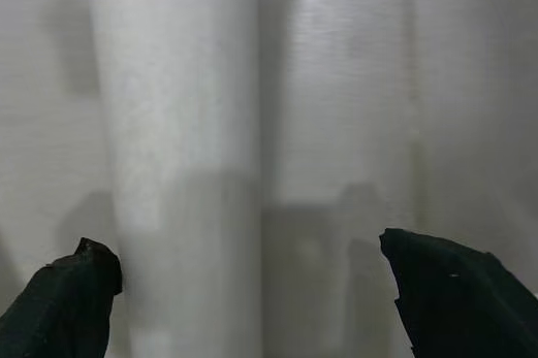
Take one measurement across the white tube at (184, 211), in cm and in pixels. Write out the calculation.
Physical size ≈ 3.1 cm
Edges: (116, 215), (258, 208)
Apparent size = √((258 - 116)² + (215 - 208)²) = 142 px
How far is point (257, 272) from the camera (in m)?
0.101
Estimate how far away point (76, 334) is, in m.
0.077
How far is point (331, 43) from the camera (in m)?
0.110
